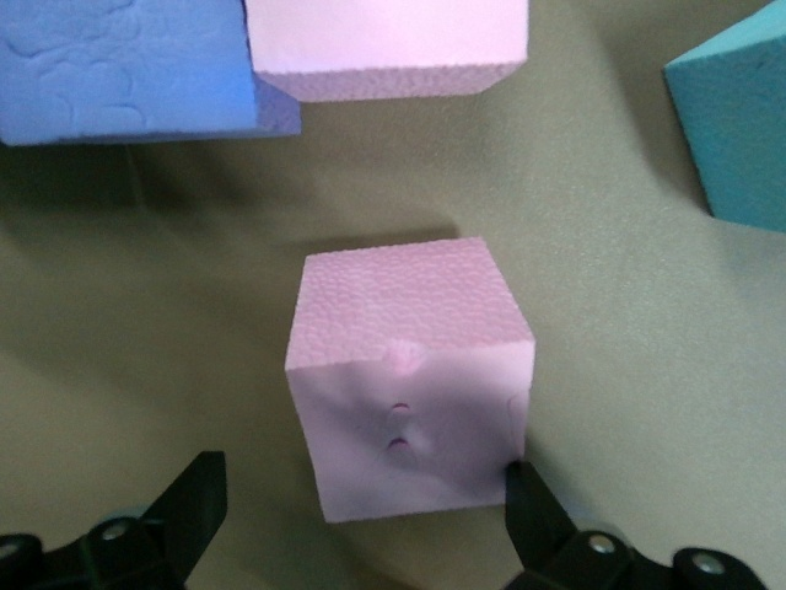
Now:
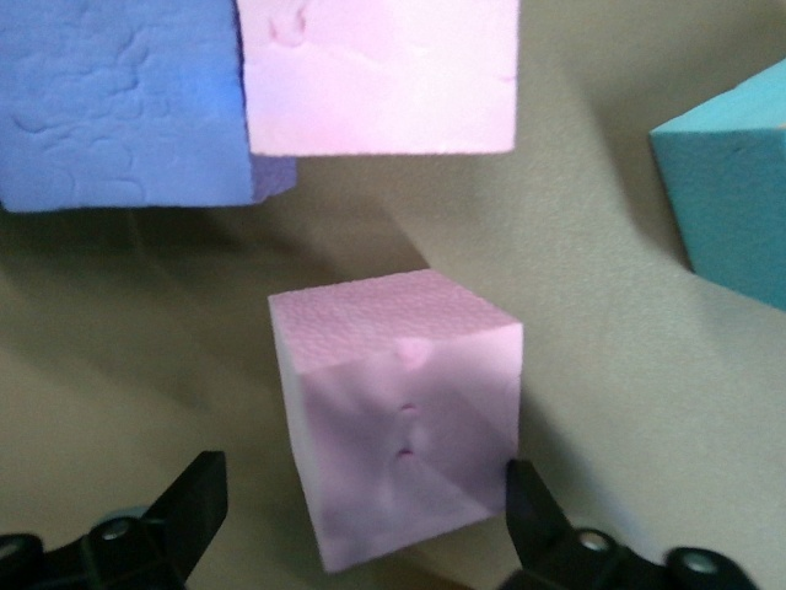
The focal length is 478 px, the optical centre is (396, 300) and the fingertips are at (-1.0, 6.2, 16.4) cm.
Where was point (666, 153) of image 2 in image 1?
[682, 85]
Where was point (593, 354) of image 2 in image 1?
[610, 305]
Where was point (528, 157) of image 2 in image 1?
[539, 98]
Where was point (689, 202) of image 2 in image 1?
[707, 136]
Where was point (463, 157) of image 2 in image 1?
[471, 95]
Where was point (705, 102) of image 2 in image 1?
[723, 31]
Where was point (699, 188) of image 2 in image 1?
[718, 118]
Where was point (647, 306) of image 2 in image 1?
[665, 253]
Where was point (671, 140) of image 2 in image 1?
[687, 70]
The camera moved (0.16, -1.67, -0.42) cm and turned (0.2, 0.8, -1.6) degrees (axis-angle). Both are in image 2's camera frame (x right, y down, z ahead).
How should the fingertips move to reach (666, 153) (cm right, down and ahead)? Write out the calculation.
Match in image 1: (682, 85)
Lens distortion: small
Corrected for the turn = (682, 85) rotated by (-0.2, -0.8, 1.6) degrees = (678, 97)
Shift in y = 97 − 153 = -56 px
Pixels from centre = 97 − 300 = -203 px
Depth = (focal length × move down − pixels from centre × move ahead) / shift = (478 × (-1.67) − (-203) × (-0.42)) / (-56) = (-798.26 − 85.26) / (-56) = -883.52 / (-56) = 15.8 cm
Right of the camera = (x − centre x) × depth / focal length = (666 − 396) × 15.8 / 478 = 8.9 cm
Down from the camera = (y − centre y) × depth / focal length = (153 − 300) × 15.8 / 478 = -4.9 cm
Offset = (right, down, depth) − fingertips = (8.9, -4.9, 15.8) − (-1.0, 6.2, 16.4) = (9.9, -11.1, -0.6) cm
Between the fingers? no
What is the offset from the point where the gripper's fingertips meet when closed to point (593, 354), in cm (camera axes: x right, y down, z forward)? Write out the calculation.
Match in image 1: (610, 305)
Lens distortion: small
Corrected for the turn = (610, 305) rotated by (-0.2, -0.8, 1.6) degrees = (602, 312)
Shift in y = 312 − 354 = -42 px
Pixels from centre = 312 − 300 = 12 px
Depth = (focal length × move down − pixels from centre × move ahead) / shift = (478 × (-1.67) − 12 × (-0.42)) / (-42) = (-798.26 − (-5.04)) / (-42) = -793.22 / (-42) = 18.9 cm
Right of the camera = (x − centre x) × depth / focal length = (593 − 396) × 18.9 / 478 = 7.8 cm
Down from the camera = (y − centre y) × depth / focal length = (354 − 300) × 18.9 / 478 = 2.1 cm
Offset = (right, down, depth) − fingertips = (7.8, 2.1, 18.9) − (-1.0, 6.2, 16.4) = (8.8, -4.1, 2.5) cm
Between the fingers? no
